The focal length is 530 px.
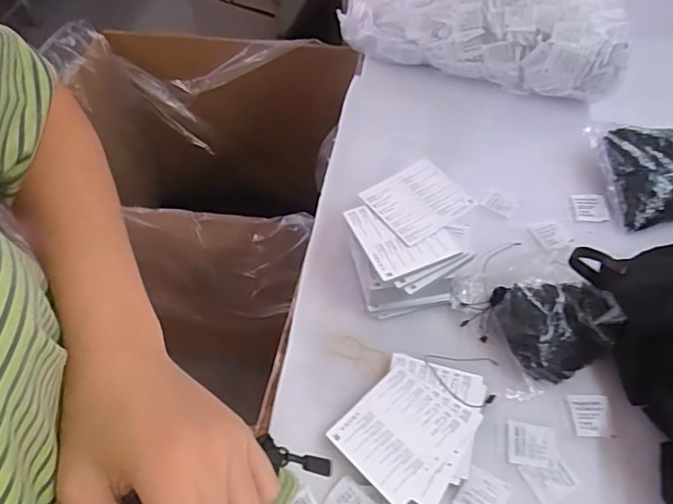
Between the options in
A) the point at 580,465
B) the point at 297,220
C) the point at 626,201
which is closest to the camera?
the point at 580,465

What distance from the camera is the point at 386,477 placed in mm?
458

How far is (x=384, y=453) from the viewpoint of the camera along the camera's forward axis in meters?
0.471

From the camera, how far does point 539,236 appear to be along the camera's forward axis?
0.641 metres

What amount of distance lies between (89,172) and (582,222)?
558 millimetres

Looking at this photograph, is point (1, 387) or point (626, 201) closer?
point (1, 387)

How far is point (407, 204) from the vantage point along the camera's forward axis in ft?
1.917

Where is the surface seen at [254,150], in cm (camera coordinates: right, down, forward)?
(-21.7, -26.9, 140.1)

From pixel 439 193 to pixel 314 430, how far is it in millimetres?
284

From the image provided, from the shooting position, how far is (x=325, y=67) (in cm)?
117.8

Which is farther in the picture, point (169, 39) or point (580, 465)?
point (169, 39)

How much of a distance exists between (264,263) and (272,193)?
0.589 meters

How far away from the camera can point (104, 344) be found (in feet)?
0.857

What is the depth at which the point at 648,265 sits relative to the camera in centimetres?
50.6

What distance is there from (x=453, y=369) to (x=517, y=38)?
1.571ft

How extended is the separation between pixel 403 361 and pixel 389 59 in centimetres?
50.9

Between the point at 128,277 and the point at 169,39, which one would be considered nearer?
the point at 128,277

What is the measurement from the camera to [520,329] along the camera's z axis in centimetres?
52.4

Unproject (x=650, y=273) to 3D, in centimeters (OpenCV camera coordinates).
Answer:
(29.1, 2.0, 49.8)

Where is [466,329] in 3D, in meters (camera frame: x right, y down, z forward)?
(0.137, 0.082, 0.561)

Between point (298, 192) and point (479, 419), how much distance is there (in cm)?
105.7

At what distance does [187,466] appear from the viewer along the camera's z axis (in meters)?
0.206

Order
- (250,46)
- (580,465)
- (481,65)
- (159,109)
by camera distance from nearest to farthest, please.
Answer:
(580,465)
(481,65)
(250,46)
(159,109)
